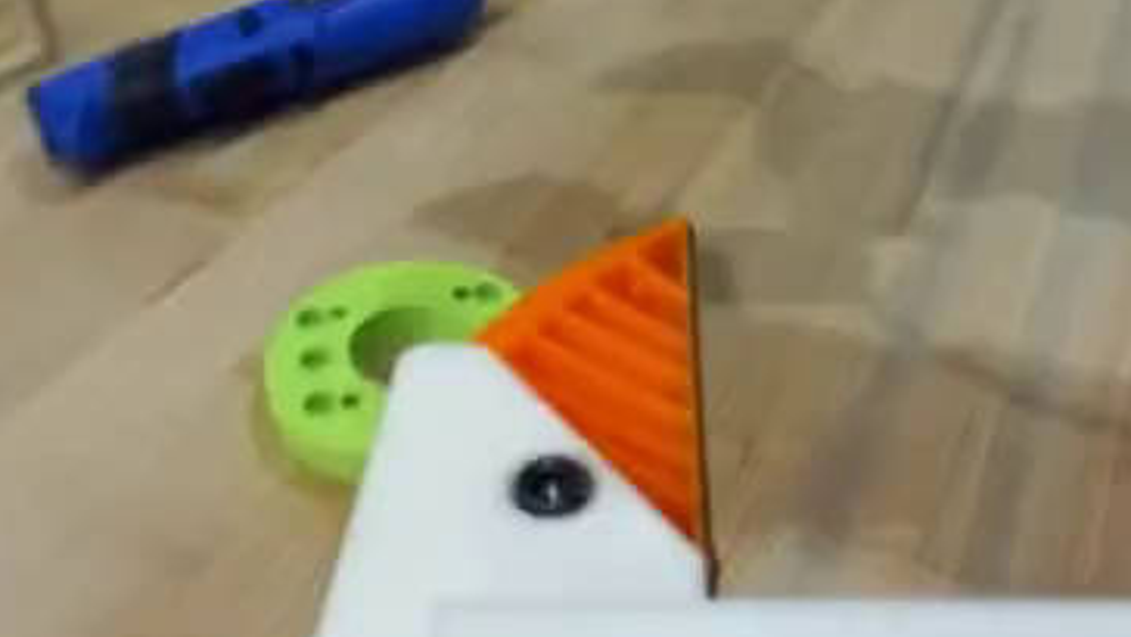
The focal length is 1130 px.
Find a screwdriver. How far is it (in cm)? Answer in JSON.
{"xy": [253, 57], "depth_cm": 46.5}
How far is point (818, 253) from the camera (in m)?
0.447
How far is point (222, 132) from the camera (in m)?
0.475
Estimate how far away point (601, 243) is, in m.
0.440
